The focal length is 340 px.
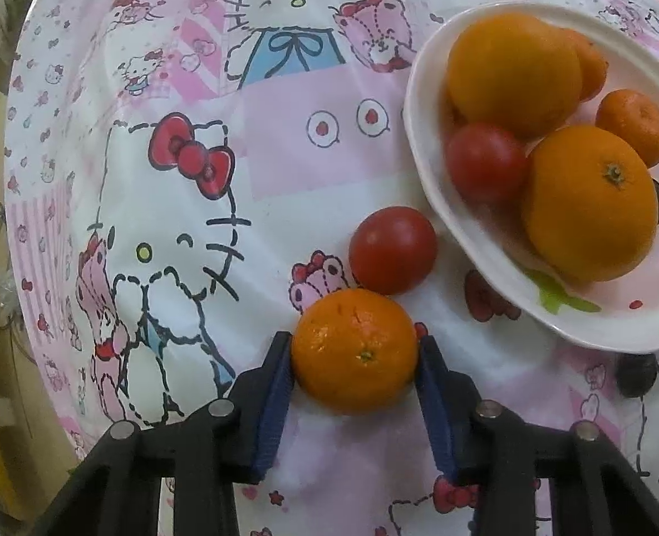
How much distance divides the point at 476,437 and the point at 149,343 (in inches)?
4.55

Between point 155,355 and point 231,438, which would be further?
point 155,355

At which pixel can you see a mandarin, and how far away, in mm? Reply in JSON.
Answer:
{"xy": [354, 349], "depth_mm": 98}

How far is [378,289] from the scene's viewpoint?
0.12 meters

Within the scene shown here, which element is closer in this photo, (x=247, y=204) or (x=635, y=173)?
(x=635, y=173)

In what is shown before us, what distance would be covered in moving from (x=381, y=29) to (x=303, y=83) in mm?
58

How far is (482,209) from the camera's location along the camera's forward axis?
0.12 meters

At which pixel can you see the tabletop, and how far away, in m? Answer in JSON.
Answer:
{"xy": [285, 134], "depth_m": 0.140}

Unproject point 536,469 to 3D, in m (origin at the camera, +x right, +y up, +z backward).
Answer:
(0.047, -0.048, -0.059)

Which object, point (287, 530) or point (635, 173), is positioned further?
point (287, 530)

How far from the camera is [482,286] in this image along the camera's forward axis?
0.13m

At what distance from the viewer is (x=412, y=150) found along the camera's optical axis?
0.12 meters

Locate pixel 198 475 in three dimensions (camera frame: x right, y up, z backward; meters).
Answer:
(-0.027, -0.042, -0.057)

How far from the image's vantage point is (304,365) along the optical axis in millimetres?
104

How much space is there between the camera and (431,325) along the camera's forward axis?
12.6 cm

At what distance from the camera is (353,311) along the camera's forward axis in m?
0.10

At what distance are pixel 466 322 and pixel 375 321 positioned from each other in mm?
45

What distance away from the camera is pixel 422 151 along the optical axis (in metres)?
0.12

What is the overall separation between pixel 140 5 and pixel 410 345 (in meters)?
0.27
